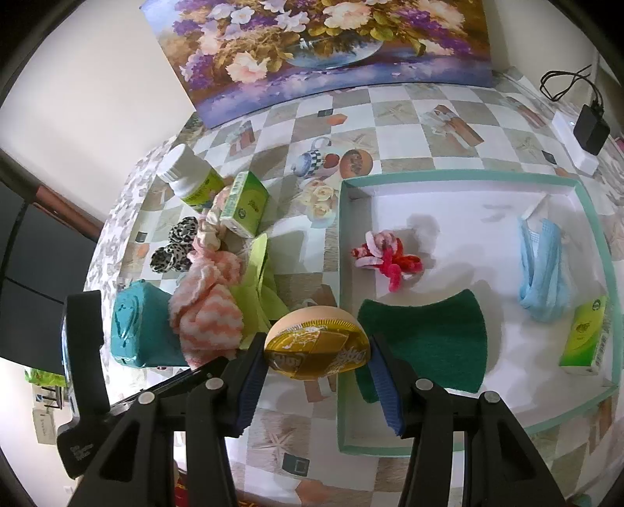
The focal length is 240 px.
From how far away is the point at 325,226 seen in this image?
0.241 meters

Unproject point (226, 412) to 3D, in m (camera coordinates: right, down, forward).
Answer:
(-0.030, 0.046, 0.066)

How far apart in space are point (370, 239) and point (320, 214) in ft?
0.268

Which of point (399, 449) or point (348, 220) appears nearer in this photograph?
point (399, 449)

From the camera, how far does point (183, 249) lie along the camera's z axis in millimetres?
264

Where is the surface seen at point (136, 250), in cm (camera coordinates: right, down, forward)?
(-32.1, -4.3, 33.8)

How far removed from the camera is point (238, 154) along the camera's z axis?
0.344 m

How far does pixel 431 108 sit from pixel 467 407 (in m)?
0.362

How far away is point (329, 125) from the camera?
29.7 cm

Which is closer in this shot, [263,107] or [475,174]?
[475,174]

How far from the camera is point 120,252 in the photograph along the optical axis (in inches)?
15.26

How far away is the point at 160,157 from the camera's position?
1.586 ft

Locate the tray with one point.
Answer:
(593, 218)

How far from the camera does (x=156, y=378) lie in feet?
0.815

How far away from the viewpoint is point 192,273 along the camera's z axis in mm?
215

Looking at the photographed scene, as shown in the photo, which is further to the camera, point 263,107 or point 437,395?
point 263,107

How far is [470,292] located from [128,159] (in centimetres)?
100.0

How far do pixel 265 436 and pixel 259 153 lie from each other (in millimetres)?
367
